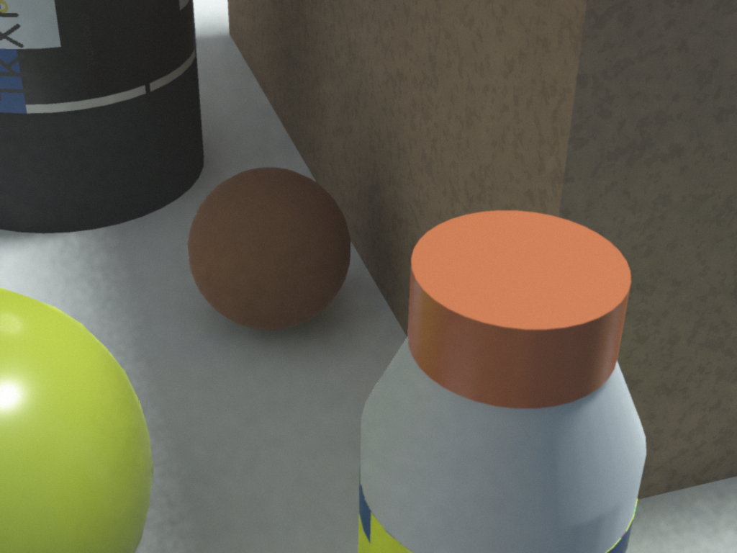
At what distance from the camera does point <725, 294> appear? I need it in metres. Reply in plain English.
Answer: The camera is 0.224 meters from point <725, 294>.
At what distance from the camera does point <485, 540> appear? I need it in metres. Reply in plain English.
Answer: The camera is 0.153 meters from point <485, 540>.
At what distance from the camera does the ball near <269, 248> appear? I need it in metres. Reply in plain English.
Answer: The camera is 0.274 meters from the ball near <269, 248>.
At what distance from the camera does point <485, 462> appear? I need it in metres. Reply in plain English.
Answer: The camera is 0.151 meters from point <485, 462>.
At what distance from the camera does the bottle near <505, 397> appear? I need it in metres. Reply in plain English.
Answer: The camera is 0.148 meters from the bottle near <505, 397>.
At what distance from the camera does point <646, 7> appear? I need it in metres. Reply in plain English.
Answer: The camera is 0.182 meters from point <646, 7>.
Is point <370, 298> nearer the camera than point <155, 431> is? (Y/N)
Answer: N
